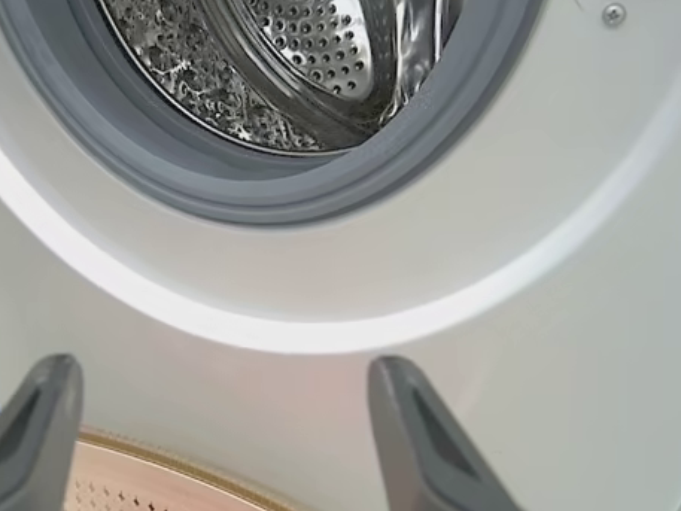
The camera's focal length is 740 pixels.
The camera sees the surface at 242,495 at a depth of 451 millimeters.
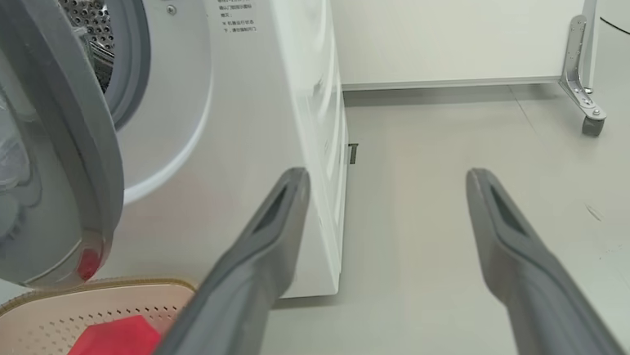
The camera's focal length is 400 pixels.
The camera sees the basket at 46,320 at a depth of 536 millimeters.
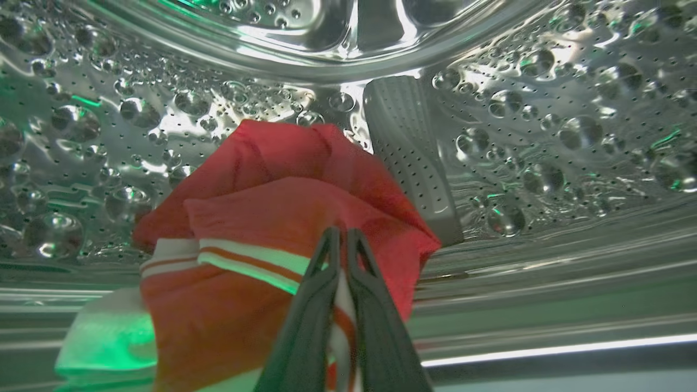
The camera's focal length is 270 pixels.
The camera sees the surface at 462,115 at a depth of 244 millimeters.
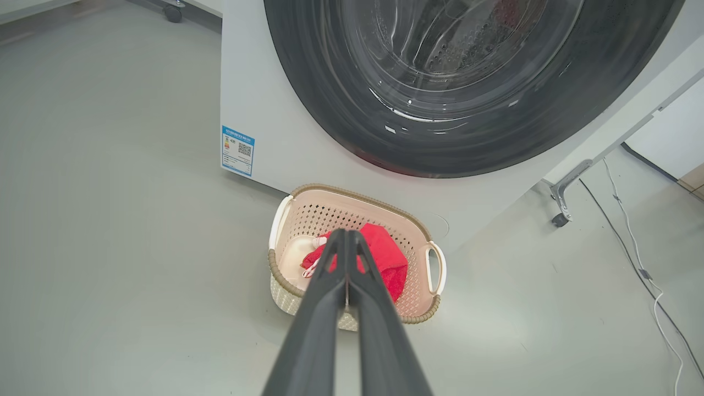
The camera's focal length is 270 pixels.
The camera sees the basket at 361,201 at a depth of 510 millimeters.
